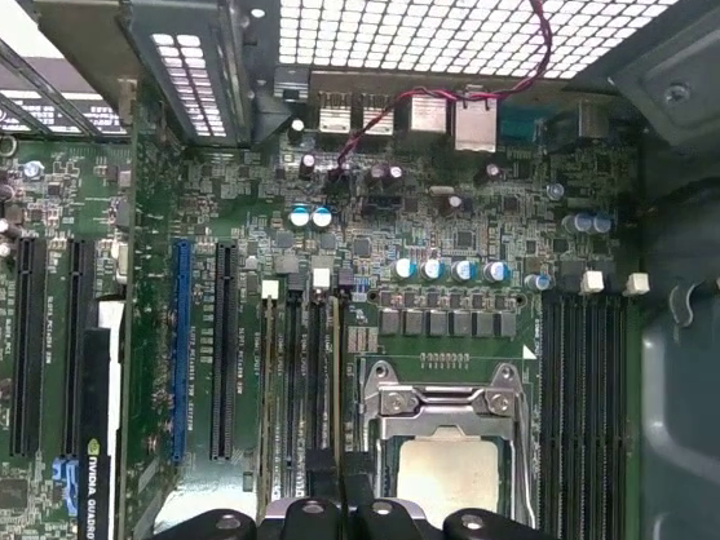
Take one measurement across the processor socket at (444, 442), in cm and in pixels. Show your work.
Real size ≈ 7.3 cm
Endpoints: (365, 442), (530, 442)
Size in pixels = 530 - 365 = 165 px
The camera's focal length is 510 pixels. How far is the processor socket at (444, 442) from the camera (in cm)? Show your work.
Depth = focal length · real size / size in pixels = 510 · 7.3 / 165 = 22.6 cm
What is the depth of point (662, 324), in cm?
22.4
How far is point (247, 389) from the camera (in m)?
0.22
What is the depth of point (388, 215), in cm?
22.6
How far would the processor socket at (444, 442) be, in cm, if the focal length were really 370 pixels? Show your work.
Depth = focal length · real size / size in pixels = 370 · 7.3 / 165 = 16.4 cm
